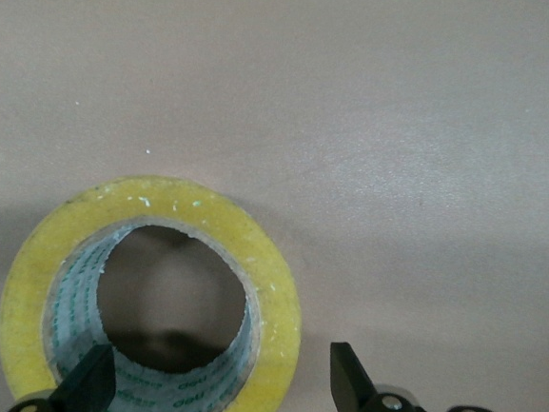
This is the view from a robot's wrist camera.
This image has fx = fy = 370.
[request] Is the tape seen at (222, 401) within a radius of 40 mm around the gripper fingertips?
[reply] Yes
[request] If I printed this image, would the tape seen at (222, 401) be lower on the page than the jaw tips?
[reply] Yes
